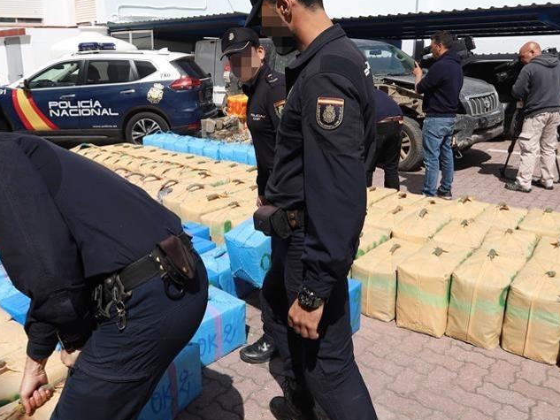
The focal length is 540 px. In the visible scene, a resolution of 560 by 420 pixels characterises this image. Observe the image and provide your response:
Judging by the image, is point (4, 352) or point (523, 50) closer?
point (4, 352)

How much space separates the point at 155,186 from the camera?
5.08m

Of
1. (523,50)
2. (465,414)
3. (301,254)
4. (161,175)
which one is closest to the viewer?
(301,254)

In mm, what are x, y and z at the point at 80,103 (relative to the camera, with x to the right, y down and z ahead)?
(-3461, -1853, 9239)

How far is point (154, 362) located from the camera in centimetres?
167

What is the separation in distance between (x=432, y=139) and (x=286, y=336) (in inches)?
173

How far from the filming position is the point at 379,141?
5.34 m

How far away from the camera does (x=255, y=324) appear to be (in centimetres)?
374

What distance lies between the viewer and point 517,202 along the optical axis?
22.0 ft

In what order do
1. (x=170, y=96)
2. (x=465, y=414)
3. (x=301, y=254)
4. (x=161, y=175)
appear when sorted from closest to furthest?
1. (x=301, y=254)
2. (x=465, y=414)
3. (x=161, y=175)
4. (x=170, y=96)

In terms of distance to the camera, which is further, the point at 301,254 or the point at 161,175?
the point at 161,175

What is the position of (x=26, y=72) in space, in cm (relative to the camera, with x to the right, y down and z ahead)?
(-803, -432, 1674)

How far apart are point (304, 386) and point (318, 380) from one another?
478 millimetres

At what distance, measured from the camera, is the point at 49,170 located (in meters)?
1.53

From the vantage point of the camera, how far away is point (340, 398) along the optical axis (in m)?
2.07

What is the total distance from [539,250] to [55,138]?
834cm

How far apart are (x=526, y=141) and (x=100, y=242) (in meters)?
6.68

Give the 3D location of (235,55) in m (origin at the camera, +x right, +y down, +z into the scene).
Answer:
(-0.25, -0.87, 3.06)

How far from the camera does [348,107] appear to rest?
1748 millimetres

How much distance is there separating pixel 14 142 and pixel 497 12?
10.8 m

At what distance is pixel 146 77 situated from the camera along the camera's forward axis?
9.38 metres

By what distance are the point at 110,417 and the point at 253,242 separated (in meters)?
2.06

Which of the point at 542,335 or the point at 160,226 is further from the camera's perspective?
the point at 542,335
